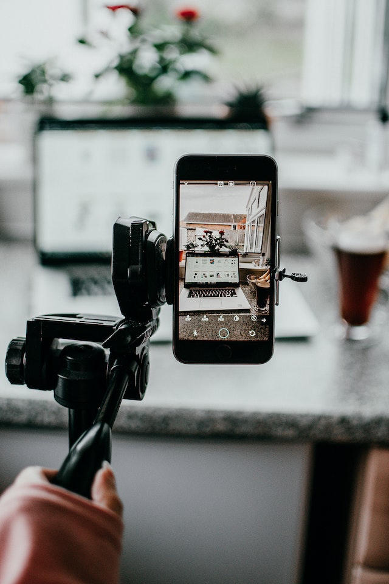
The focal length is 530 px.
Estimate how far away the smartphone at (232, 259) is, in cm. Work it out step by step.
Edge pixels: (225, 155), (225, 364)
Actual size parallel to the image plane ≈ 15.7 cm
Size in pixels = 364 - 155 = 209 px
Depth = focal length * actual size / size in pixels = 530 * 15.7 / 209 = 39.8 cm
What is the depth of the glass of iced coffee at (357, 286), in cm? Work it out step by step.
Edge pixels: (351, 218), (365, 339)
Actual size parallel to the image plane ≈ 18.3 cm
Size in pixels = sqrt((365 - 351)^2 + (339 - 218)^2) = 122 px
Depth = focal length * actual size / size in pixels = 530 * 18.3 / 122 = 79.5 cm
